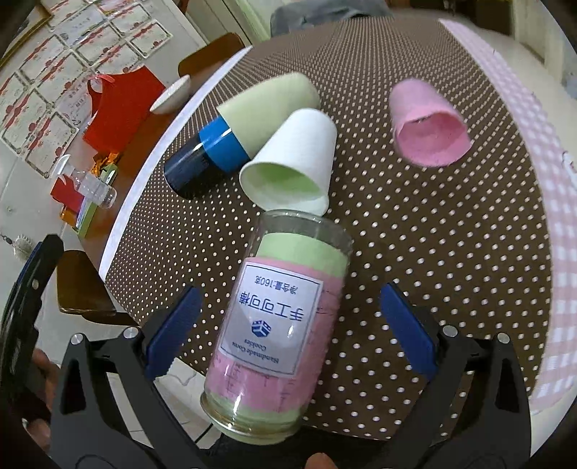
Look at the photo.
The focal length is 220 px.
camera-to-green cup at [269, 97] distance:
204 mm
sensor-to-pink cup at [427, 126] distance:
163 mm
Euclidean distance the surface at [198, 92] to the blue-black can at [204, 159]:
460 mm
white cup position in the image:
[292, 162]
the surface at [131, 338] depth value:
58 mm
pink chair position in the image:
can't see any pink chair
